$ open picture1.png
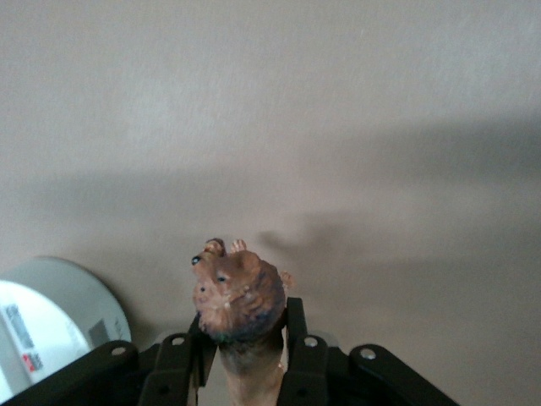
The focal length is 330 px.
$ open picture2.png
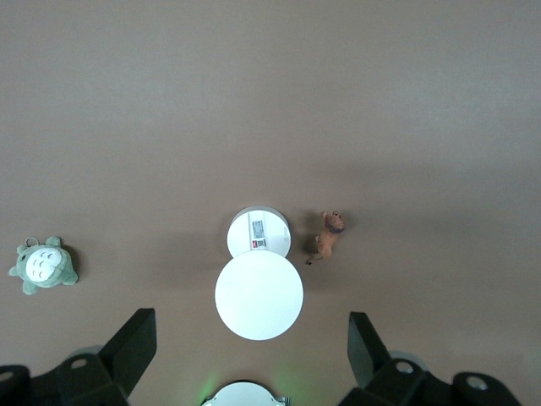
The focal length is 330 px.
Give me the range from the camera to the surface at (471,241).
654 millimeters

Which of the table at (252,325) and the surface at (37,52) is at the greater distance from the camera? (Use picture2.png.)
The surface at (37,52)

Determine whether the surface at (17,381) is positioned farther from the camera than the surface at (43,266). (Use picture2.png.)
No

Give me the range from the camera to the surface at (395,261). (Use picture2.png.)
660 millimeters

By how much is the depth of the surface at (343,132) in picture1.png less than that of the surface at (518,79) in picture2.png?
401 millimeters

